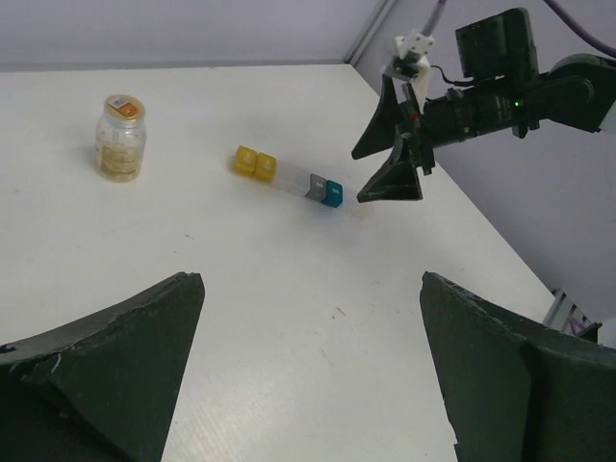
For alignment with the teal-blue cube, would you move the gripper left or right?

Right, I think.

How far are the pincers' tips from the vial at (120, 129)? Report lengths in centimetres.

33.4 cm away.

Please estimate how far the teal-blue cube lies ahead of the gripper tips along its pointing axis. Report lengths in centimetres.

33.2 cm from the fingertips.

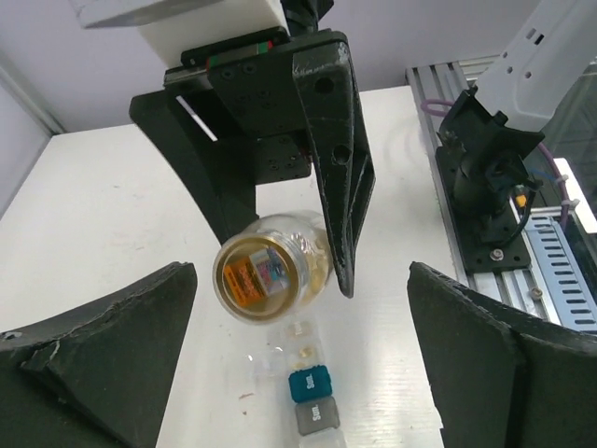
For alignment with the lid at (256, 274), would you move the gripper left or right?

Left, I think.

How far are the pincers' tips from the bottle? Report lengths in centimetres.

1.1 cm away.

